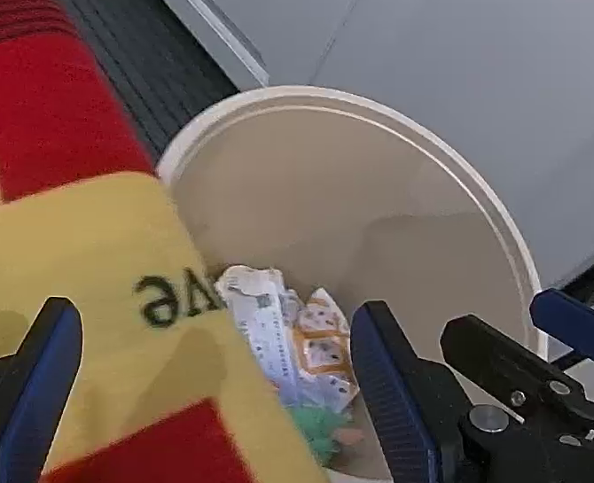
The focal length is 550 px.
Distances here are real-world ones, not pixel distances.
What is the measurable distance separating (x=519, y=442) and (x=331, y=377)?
1.214 ft

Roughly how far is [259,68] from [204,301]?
0.748m

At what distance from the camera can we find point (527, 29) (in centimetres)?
52.5

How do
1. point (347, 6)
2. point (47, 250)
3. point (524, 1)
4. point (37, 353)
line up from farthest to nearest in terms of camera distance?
point (347, 6), point (524, 1), point (47, 250), point (37, 353)

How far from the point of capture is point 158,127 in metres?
0.861

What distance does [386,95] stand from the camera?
0.704 meters

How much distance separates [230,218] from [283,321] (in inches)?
3.81

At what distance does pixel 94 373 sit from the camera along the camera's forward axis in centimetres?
14.8

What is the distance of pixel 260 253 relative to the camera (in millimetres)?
491

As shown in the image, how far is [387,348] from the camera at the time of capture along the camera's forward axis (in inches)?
4.08

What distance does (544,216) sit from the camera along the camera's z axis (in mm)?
604

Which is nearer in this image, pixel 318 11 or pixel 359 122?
pixel 359 122

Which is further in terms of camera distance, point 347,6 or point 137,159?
point 347,6

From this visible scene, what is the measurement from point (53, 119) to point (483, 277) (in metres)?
0.317

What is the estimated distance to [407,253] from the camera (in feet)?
1.458

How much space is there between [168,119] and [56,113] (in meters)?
0.720

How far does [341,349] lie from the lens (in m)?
0.451

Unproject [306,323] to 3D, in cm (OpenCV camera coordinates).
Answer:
(0.9, 6.8, 45.1)

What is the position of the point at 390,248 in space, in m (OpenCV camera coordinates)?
(0.078, 0.007, 0.452)

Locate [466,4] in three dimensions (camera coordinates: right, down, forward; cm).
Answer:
(20.3, -26.2, 56.3)

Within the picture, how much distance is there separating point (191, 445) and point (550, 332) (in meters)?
0.164

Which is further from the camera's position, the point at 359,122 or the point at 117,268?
the point at 359,122

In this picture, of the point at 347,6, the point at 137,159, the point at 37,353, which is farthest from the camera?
the point at 347,6
